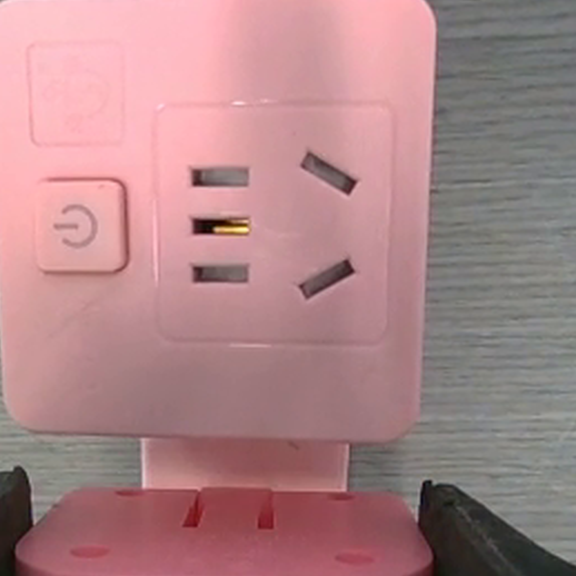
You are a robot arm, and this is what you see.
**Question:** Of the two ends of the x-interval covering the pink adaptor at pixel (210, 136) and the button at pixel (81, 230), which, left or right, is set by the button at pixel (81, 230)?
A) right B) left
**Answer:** B

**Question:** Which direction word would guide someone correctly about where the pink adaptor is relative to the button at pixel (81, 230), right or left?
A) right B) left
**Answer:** A

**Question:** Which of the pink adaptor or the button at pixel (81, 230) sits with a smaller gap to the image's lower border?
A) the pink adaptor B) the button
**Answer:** B

